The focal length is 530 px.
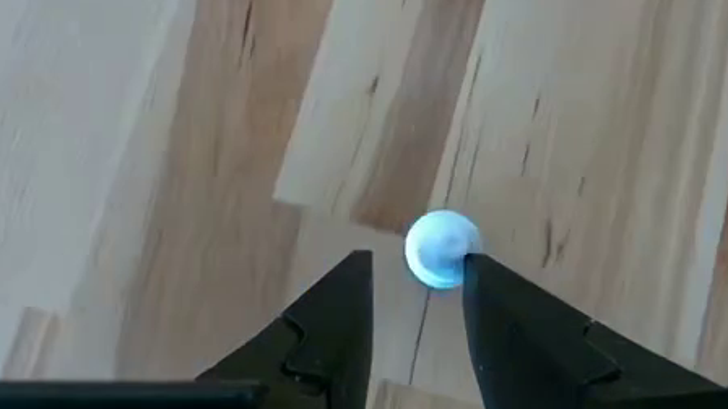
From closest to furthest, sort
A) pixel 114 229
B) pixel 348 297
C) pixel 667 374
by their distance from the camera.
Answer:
1. pixel 667 374
2. pixel 348 297
3. pixel 114 229

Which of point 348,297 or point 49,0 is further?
point 49,0

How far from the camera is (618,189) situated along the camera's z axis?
157mm

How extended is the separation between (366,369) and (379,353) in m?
0.059

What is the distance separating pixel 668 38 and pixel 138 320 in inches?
7.14

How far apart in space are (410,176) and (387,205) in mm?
11

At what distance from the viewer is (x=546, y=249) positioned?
154 millimetres

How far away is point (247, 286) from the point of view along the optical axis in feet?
0.491

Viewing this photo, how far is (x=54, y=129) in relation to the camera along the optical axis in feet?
0.498

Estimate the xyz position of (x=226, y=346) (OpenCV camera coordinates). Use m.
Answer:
(-0.038, 0.039, 0.148)

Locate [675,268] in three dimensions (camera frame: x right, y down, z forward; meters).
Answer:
(0.094, 0.019, 0.155)

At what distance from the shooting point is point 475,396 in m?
0.149

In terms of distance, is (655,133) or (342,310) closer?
(342,310)

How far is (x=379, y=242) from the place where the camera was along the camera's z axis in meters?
0.153

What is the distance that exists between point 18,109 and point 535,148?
15.1cm

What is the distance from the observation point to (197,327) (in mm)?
148

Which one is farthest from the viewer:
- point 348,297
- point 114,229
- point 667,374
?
point 114,229

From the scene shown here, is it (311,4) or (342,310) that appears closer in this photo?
(342,310)

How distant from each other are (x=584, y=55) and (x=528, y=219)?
55 mm

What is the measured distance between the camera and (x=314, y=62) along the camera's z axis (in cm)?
15.7

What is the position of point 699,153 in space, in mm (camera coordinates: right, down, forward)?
(104, -16, 159)

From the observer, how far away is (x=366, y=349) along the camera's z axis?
0.089m

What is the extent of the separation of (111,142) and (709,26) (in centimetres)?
18.8
